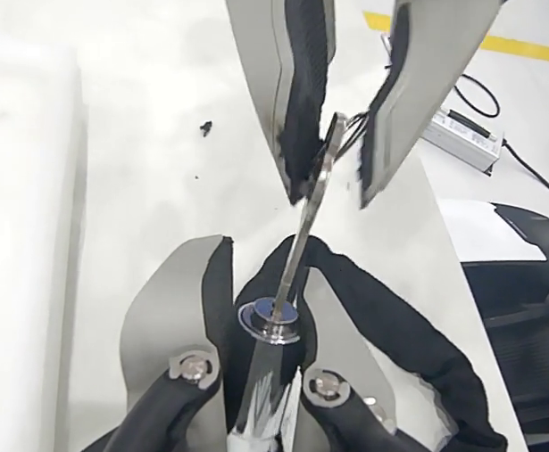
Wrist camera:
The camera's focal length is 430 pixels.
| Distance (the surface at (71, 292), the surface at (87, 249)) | 3 cm |
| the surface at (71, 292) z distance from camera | 22 cm |
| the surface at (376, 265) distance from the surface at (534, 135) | 159 cm |
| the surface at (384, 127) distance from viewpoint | 9 cm |
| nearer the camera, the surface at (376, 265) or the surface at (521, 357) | the surface at (376, 265) |
